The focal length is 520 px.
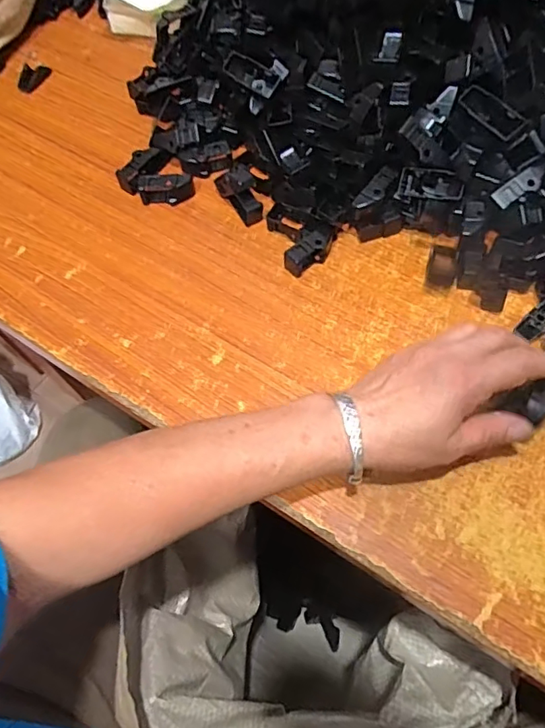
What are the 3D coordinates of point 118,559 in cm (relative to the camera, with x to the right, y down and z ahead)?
(-8.9, 11.3, 29.7)

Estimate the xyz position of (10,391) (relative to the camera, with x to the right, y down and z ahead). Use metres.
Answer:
(-0.513, 0.054, 1.012)

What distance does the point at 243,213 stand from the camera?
473mm

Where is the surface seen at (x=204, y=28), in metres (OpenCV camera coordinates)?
(-0.068, -0.334, 0.524)

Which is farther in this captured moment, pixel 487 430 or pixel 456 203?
pixel 456 203

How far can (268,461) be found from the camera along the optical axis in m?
0.32

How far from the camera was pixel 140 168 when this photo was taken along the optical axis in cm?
50.0

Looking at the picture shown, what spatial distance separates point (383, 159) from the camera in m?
0.45

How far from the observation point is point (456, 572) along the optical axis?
345 mm

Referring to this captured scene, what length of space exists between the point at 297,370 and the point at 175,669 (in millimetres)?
259

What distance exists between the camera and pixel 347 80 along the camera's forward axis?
44.3cm

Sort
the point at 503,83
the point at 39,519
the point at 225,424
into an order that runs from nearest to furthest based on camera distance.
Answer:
1. the point at 39,519
2. the point at 225,424
3. the point at 503,83

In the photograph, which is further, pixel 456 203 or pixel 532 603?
pixel 456 203

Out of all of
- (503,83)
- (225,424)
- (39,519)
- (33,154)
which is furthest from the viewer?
(33,154)

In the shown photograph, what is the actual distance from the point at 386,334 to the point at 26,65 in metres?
0.51

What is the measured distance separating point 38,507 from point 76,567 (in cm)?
4.2

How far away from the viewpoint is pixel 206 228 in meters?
0.49

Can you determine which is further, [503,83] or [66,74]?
[66,74]

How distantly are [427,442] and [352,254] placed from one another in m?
0.20

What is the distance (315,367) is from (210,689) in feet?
0.96

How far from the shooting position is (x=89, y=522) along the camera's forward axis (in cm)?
27.8

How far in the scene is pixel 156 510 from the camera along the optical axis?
0.969 feet

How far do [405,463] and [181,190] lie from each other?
0.33 metres
